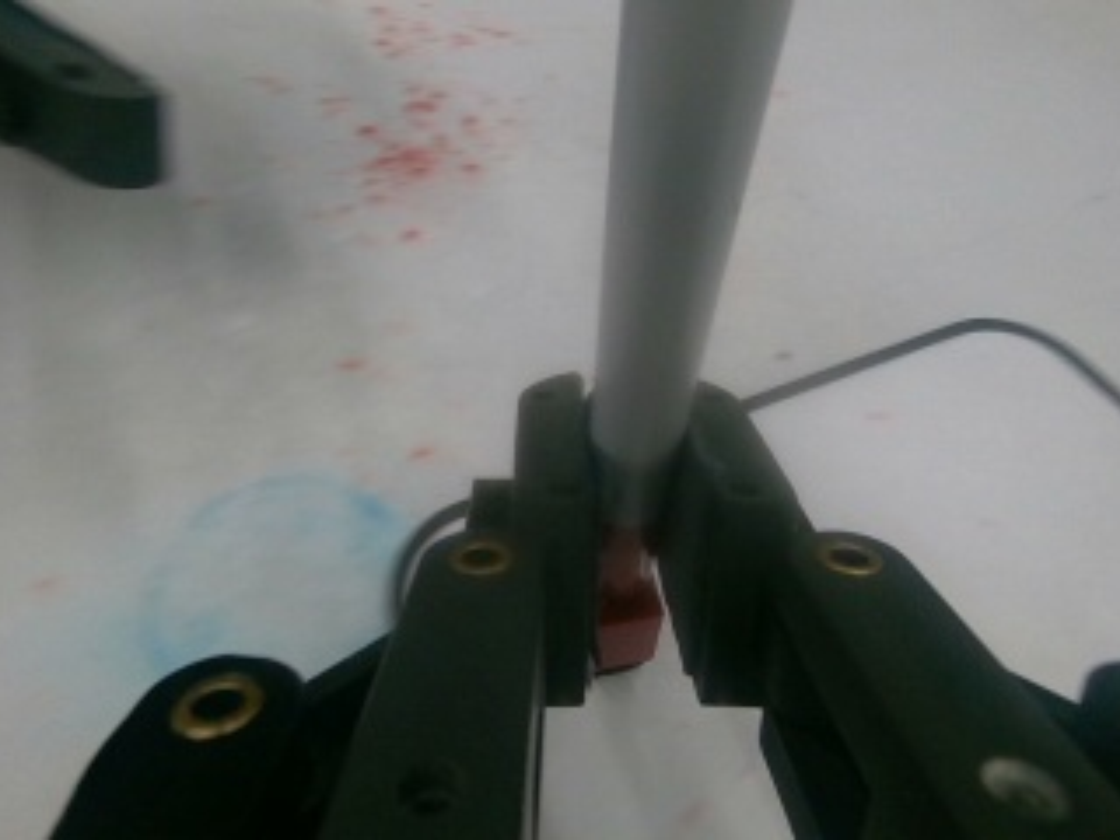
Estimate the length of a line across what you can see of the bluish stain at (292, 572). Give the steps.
Physical size ≈ 4.2 cm
Endpoints: (152, 572), (390, 572)
Apparent size = 390 - 152 = 238 px
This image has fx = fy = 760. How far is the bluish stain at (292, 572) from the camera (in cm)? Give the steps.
Depth = focal length × physical size / apparent size = 760 × 4.2 / 238 = 13.4 cm
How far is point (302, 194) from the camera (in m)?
0.204
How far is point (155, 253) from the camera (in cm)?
18.7
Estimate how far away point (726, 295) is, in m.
0.185
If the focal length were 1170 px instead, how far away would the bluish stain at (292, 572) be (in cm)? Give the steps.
Depth = focal length × physical size / apparent size = 1170 × 4.2 / 238 = 20.6 cm
